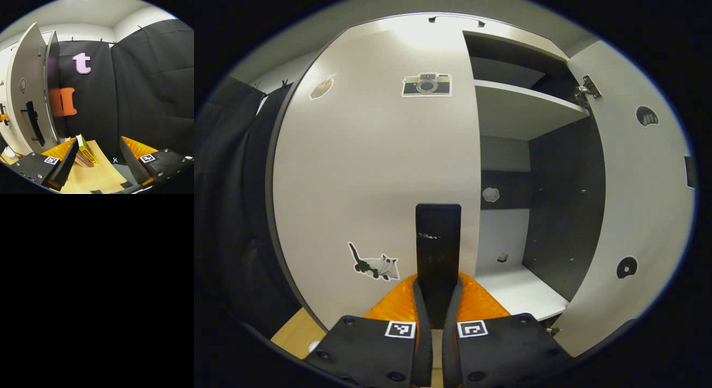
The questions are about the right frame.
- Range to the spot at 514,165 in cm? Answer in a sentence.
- From the look of it, the spot at 514,165 is 47.6 cm from the camera.
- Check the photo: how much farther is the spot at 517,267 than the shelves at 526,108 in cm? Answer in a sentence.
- Compared with the shelves at 526,108, the spot at 517,267 is farther from the lens by 22.9 cm.
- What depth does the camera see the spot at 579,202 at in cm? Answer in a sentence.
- In camera coordinates, the spot at 579,202 has a depth of 28.8 cm.
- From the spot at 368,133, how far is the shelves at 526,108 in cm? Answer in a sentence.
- As the crow flies, the spot at 368,133 to the shelves at 526,108 is 27.1 cm.
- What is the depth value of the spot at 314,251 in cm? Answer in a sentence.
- From the look of it, the spot at 314,251 is 14.1 cm from the camera.
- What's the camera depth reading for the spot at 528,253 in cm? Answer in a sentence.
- The z-distance from the camera to the spot at 528,253 is 47.6 cm.
